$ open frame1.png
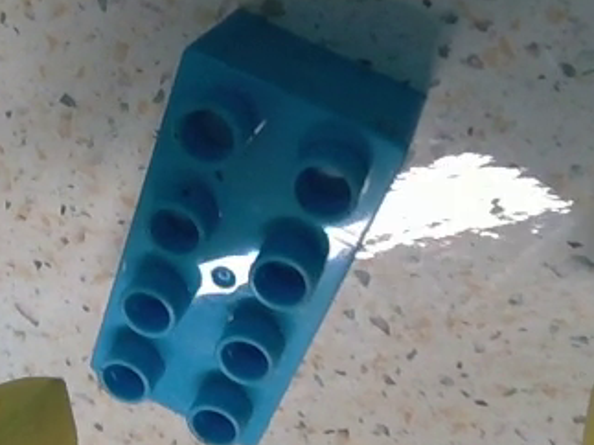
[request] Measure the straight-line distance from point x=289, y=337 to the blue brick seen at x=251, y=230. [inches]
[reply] 0.7 inches.
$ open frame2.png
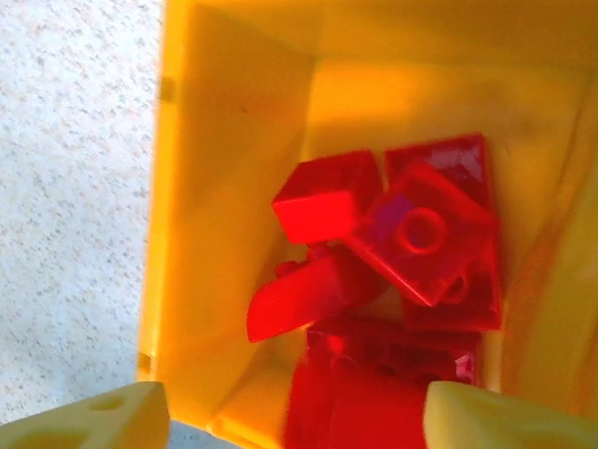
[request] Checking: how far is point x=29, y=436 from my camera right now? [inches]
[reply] 2.6 inches.
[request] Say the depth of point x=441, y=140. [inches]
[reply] 5.9 inches.
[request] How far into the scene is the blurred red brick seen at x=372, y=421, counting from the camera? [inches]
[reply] 4.9 inches.
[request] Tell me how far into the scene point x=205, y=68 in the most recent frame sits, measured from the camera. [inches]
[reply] 5.2 inches.
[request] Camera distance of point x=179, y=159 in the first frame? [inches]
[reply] 3.9 inches.
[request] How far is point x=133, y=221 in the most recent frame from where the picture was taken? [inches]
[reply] 10.0 inches.
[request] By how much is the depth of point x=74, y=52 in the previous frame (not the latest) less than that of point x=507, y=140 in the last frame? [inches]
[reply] 1.5 inches.
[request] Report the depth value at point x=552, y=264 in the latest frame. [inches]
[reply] 3.6 inches.
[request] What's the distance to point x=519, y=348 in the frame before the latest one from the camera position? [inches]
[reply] 4.8 inches.
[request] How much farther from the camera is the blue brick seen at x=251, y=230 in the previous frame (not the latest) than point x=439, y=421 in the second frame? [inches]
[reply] 0.8 inches.
